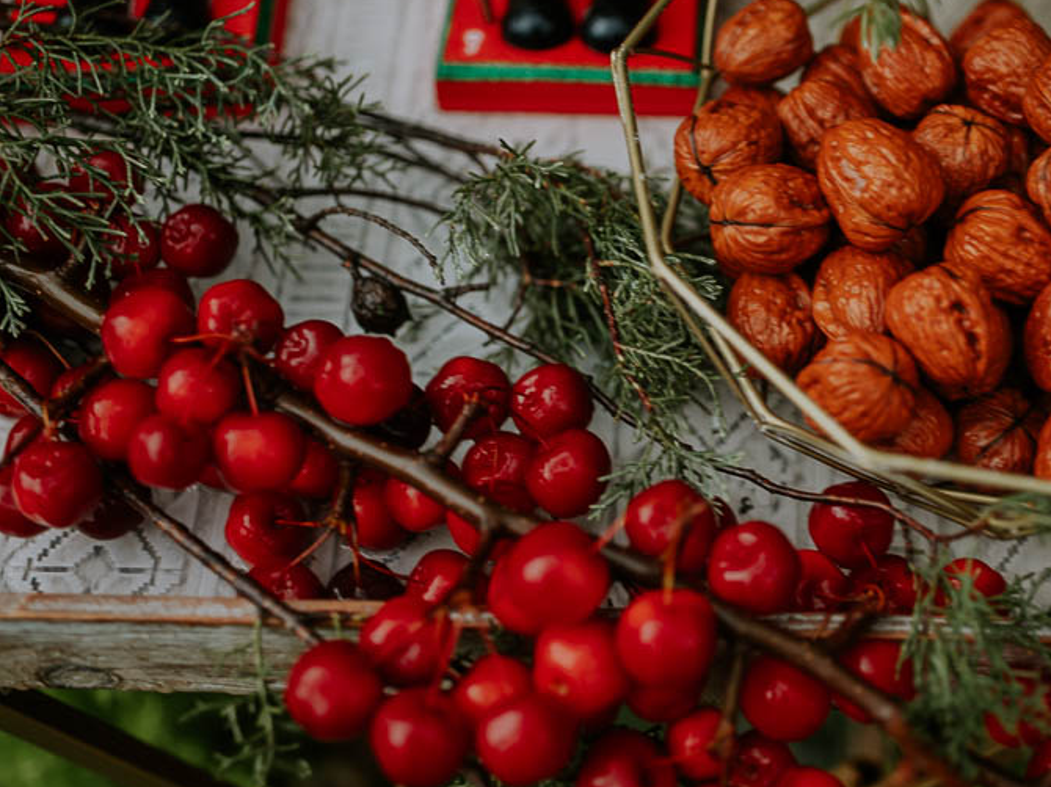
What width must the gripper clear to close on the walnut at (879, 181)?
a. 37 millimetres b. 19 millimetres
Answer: a
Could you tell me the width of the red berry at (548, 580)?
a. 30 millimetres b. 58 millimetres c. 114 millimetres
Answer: a
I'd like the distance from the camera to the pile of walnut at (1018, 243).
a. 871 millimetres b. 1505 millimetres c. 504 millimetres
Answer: c
